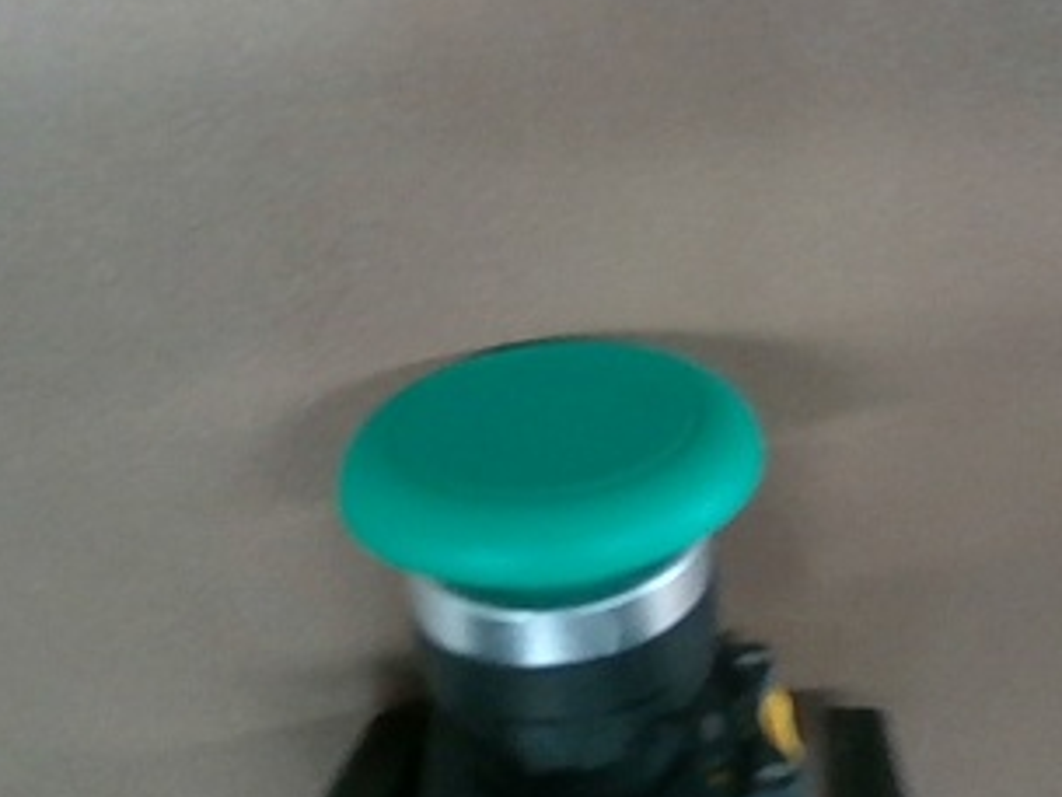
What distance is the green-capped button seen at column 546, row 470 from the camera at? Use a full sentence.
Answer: From the lens, the green-capped button seen at column 546, row 470 is about 11.8 centimetres away.
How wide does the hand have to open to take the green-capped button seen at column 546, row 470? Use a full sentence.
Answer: To grasp the green-capped button seen at column 546, row 470, the gripper must open about 3.7 centimetres.
